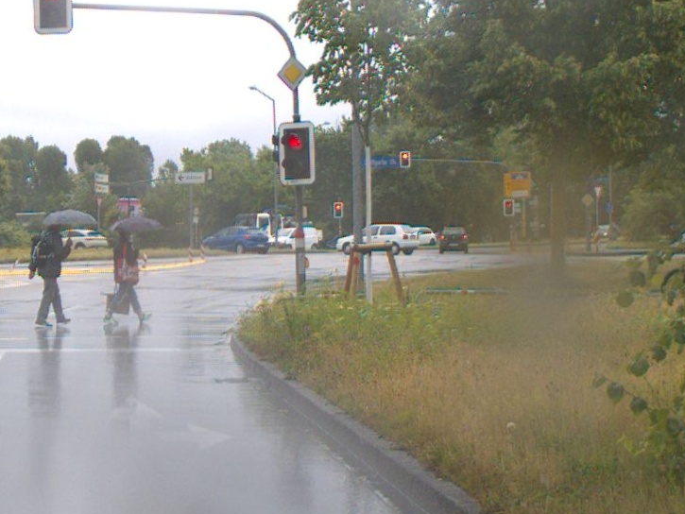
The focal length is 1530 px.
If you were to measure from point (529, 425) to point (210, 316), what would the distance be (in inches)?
2089

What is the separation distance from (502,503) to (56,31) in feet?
60.6

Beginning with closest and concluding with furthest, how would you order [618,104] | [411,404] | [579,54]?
[411,404] < [618,104] < [579,54]

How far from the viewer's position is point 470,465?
907 centimetres

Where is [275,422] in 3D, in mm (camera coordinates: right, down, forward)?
(-753, 1763, 17054)

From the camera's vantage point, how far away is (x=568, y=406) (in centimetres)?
1060

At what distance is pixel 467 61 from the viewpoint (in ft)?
114

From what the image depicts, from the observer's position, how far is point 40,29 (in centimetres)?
2507

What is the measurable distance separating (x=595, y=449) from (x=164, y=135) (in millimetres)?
53953

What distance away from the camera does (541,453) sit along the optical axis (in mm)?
8962

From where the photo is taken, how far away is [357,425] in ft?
38.3

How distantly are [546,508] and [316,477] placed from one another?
1790 cm

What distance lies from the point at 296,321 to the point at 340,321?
1024mm

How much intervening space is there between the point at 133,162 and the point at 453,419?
52.5 metres

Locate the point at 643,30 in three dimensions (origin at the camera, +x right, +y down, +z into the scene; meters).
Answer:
(6.18, -4.48, 32.65)

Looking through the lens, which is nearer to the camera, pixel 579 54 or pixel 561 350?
pixel 561 350

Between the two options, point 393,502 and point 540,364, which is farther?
point 540,364

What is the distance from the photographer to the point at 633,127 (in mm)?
35860

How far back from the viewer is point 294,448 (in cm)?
1685

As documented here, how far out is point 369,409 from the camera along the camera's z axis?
11.7 meters

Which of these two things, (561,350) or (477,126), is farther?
(477,126)

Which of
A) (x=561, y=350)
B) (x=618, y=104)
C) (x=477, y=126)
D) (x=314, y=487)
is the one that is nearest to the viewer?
(x=561, y=350)

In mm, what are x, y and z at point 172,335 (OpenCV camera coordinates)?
(-6981, 3082, 62489)
